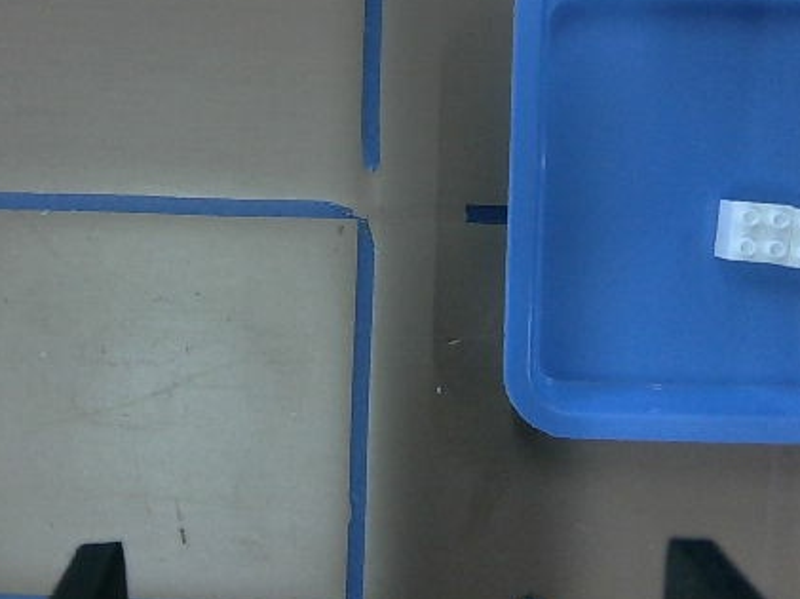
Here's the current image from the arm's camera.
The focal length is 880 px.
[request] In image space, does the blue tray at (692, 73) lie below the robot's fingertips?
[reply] no
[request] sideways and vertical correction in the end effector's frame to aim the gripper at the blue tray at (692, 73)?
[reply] 18.7 cm right, then 10.9 cm up
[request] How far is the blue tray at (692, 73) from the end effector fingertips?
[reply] 41.0 cm
